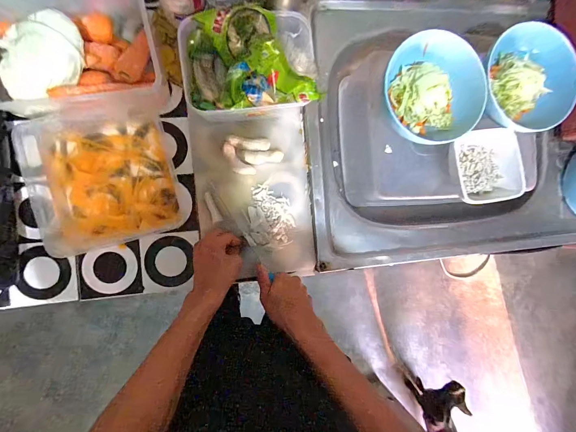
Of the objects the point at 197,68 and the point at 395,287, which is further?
the point at 395,287

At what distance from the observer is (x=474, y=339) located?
1477 mm

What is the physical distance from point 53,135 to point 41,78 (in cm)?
10.0

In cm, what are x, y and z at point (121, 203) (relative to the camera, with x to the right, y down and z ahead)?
(-27.3, -2.0, 47.1)

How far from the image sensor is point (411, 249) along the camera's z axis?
53.9 cm

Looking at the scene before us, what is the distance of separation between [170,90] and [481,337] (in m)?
1.758

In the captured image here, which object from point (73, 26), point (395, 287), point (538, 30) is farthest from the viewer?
point (395, 287)

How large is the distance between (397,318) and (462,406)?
404 mm

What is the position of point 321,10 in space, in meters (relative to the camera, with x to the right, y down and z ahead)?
(0.060, -0.365, 0.509)

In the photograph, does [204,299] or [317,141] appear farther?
[317,141]

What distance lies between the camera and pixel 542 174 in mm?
578

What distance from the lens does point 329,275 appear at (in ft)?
4.456

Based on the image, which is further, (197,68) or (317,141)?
(317,141)

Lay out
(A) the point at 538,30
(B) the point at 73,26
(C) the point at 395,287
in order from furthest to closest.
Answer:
(C) the point at 395,287
(A) the point at 538,30
(B) the point at 73,26

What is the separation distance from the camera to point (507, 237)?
1.834 ft

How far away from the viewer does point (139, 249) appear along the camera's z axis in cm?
48.9

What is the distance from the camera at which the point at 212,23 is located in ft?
1.257

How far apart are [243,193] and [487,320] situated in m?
1.556

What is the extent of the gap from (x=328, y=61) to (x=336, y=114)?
122 mm

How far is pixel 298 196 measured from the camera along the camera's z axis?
519 mm

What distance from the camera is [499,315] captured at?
1.457 metres

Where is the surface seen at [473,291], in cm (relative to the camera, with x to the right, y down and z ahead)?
(92.6, 37.6, 143.0)

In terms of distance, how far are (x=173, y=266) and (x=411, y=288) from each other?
124.7 centimetres
